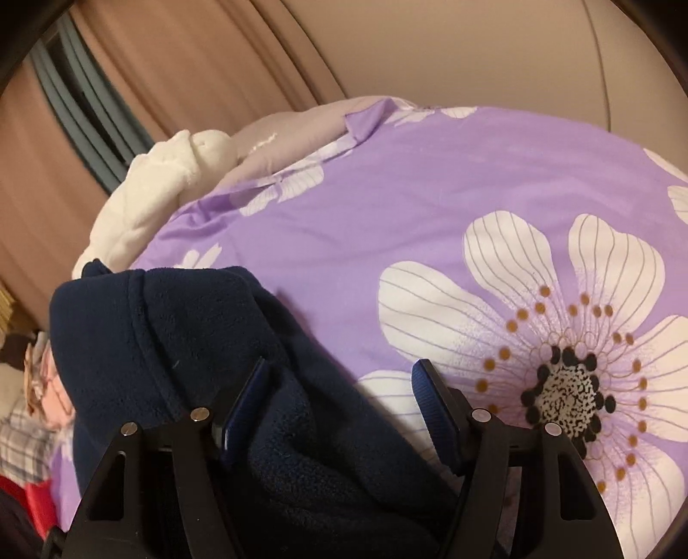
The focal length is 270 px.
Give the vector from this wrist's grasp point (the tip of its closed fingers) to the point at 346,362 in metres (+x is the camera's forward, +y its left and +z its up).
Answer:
(0.011, -0.001, 0.000)

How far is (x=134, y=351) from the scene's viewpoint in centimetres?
10.3

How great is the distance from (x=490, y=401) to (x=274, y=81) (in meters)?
1.355

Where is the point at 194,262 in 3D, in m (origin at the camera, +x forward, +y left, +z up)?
(0.400, 0.251, 0.055)

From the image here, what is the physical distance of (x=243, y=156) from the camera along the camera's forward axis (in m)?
0.511

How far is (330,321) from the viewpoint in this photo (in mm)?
166

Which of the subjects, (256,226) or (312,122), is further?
(312,122)

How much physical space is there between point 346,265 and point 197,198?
416mm

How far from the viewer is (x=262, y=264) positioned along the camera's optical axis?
25.8 centimetres

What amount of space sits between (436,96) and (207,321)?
0.978 metres

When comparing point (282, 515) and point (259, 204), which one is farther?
point (259, 204)

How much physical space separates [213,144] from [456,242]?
52.1cm

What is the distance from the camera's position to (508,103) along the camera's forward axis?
477mm

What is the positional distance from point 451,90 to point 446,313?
875mm

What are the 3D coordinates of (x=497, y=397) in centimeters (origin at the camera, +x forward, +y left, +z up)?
(9.3, -6.7, -4.4)

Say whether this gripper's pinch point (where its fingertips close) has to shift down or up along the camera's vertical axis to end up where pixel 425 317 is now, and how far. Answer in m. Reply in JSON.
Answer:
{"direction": "up", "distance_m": 0.025}

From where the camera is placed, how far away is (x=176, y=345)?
113mm

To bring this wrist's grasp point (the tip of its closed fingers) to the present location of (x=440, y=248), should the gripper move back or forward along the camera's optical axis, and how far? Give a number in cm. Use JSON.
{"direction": "forward", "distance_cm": 3.2}

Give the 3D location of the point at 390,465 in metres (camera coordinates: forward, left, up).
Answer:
(0.089, -0.019, -0.068)

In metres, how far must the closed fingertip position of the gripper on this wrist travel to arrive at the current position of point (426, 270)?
0.076

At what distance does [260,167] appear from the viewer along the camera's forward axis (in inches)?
16.24

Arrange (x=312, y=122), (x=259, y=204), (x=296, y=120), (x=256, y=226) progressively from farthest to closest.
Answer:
1. (x=296, y=120)
2. (x=312, y=122)
3. (x=259, y=204)
4. (x=256, y=226)

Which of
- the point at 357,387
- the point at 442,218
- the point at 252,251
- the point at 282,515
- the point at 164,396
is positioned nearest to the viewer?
the point at 282,515

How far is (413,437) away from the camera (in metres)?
0.101

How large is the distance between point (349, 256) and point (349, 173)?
0.515 ft

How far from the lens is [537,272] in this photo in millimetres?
110

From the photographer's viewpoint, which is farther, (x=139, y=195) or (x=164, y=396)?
(x=139, y=195)
